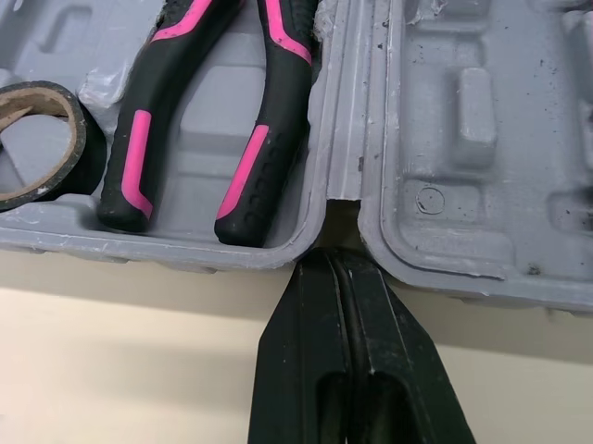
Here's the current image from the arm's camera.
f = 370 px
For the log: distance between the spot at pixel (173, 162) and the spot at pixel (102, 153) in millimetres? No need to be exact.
23 mm

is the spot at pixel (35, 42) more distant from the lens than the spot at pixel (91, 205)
yes

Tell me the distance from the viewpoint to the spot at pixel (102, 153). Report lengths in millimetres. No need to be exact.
108 mm

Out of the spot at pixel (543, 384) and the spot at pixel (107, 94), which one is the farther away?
the spot at pixel (107, 94)

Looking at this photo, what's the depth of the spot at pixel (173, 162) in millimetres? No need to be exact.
105 mm

